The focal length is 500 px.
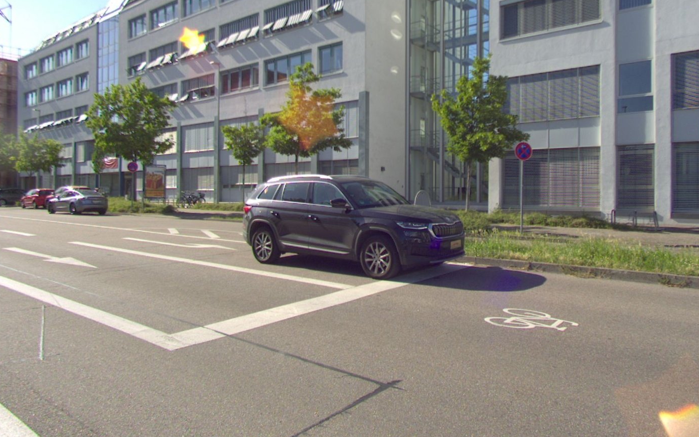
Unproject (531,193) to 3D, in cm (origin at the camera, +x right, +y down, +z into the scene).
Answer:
(867, -114, 2368)

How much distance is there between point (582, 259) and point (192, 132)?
38.2 m

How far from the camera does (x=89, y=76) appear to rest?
177ft

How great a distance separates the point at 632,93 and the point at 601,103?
5571mm

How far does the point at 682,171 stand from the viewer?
1987 cm

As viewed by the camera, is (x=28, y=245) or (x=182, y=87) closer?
(x=28, y=245)

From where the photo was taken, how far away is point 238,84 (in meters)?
41.0

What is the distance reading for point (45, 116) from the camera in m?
62.4

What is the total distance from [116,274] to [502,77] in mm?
16786

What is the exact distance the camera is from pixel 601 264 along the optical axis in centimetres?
806

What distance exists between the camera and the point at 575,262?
826cm

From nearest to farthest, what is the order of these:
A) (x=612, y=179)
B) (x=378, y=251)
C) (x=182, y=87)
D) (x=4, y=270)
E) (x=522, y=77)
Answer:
1. (x=378, y=251)
2. (x=4, y=270)
3. (x=612, y=179)
4. (x=522, y=77)
5. (x=182, y=87)

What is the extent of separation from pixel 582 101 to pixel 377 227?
705 inches

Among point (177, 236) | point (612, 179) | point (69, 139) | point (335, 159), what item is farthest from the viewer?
point (69, 139)

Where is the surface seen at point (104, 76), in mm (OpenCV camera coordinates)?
(-25593, -14483, 52574)

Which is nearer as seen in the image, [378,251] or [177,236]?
[378,251]

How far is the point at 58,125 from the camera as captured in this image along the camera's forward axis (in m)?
58.9

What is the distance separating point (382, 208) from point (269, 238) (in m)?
2.57

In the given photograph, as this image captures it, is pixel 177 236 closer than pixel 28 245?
No

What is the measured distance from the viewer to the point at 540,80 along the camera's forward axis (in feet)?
75.2

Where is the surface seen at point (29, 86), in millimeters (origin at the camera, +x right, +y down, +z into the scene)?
(-41400, -16635, 65515)

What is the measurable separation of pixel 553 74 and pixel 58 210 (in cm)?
2854

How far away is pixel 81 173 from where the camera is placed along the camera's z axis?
55.9m
